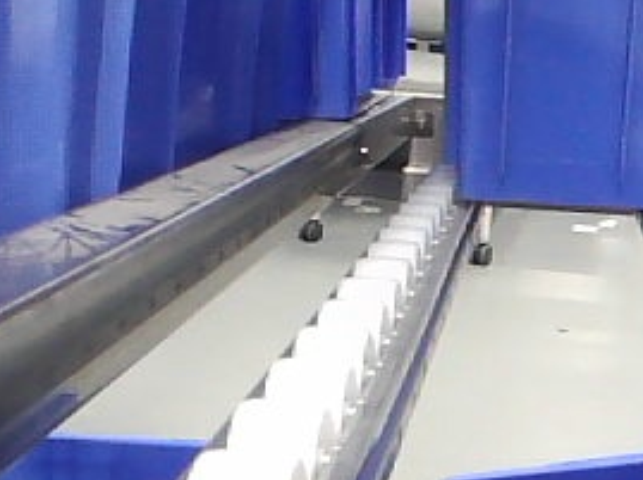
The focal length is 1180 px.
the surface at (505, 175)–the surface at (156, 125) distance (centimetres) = 21.1
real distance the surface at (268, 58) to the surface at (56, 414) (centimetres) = 47.8
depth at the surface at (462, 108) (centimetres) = 66.3
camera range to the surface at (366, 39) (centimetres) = 104.1
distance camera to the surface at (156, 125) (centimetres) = 54.8
